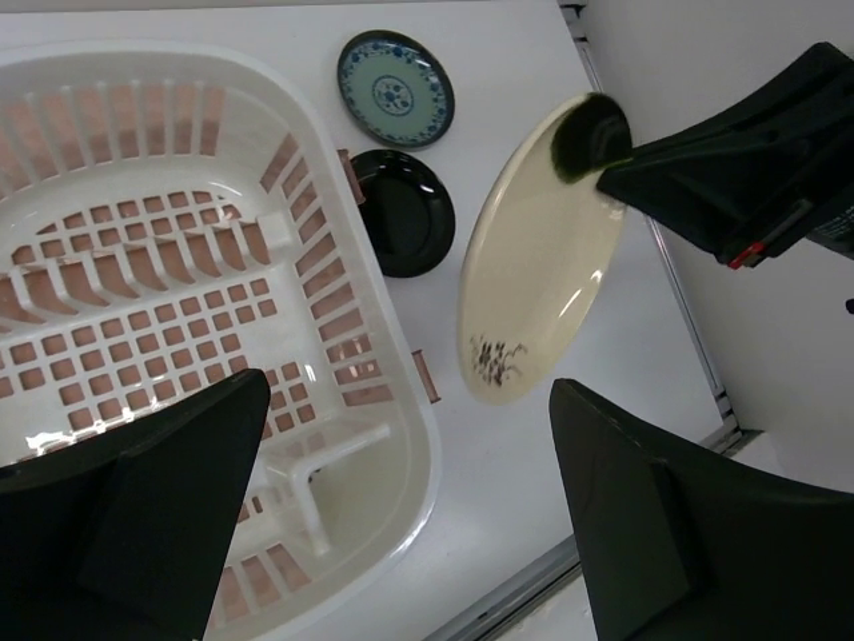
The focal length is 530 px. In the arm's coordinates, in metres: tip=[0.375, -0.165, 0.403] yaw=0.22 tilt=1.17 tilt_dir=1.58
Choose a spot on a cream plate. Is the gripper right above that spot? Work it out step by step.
Cream plate: pixel (547, 233)
Where the gripper would land: (241, 432)
Error right in the picture ≈ 0.101 m
Error up in the picture ≈ 0.088 m
Picture right, in the arm's axes = (cos(yaw), sin(yaw)) = (cos(0.22), sin(0.22)) = (0.976, 0.218)
Picture up, in the arm's axes = (-sin(yaw), cos(yaw)) = (-0.218, 0.976)
Move = error right × picture right + error up × picture up = 0.101 × (0.976, 0.218) + 0.088 × (-0.218, 0.976) = (0.079, 0.108) m
Goal = tip + move = (0.375, -0.165) + (0.079, 0.108) = (0.454, -0.057) m
Distance to move = √(0.079² + 0.108²) = 0.134 m
Lined up (within 0.02 m)? 0.134 ≥ 0.02, so no
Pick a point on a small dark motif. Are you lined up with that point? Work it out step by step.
Small dark motif: pixel (494, 366)
Where the gripper would land: (241, 432)
Error right in the picture ≈ 0.080 m
Error up in the picture ≈ 0.022 m
Picture right, in the arm's axes = (cos(yaw), sin(yaw)) = (cos(0.22), sin(0.22)) = (0.976, 0.218)
Picture up, in the arm's axes = (-sin(yaw), cos(yaw)) = (-0.218, 0.976)
Move = error right × picture right + error up × picture up = 0.080 × (0.976, 0.218) + 0.022 × (-0.218, 0.976) = (0.073, 0.039) m
Goal = tip + move = (0.375, -0.165) + (0.073, 0.039) = (0.448, -0.126) m
Distance to move = √(0.073² + 0.039²) = 0.083 m
Lined up (within 0.02 m)? 0.083 ≥ 0.02, so no
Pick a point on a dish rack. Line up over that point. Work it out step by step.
Dish rack: pixel (184, 246)
Where the gripper would land: (241, 432)
Error right in the picture ≈ -0.066 m
Error up in the picture ≈ 0.151 m
Picture right, in the arm's axes = (cos(yaw), sin(yaw)) = (cos(0.22), sin(0.22)) = (0.976, 0.218)
Picture up, in the arm's axes = (-sin(yaw), cos(yaw)) = (-0.218, 0.976)
Move = error right × picture right + error up × picture up = -0.066 × (0.976, 0.218) + 0.151 × (-0.218, 0.976) = (-0.097, 0.133) m
Goal = tip + move = (0.375, -0.165) + (-0.097, 0.133) = (0.278, -0.032) m
Distance to move = √((-0.097)² + 0.133²) = 0.165 m
Lined up to begin with (within 0.02 m)? 0.165 ≥ 0.02, so no
